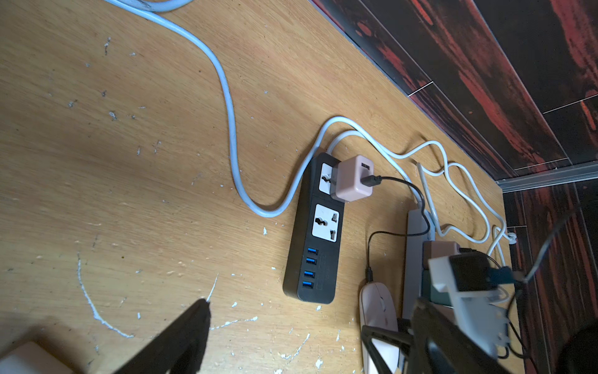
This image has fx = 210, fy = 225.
**Let's figure out how wide the black power strip is. (Unit: cm)**
5.6 cm.

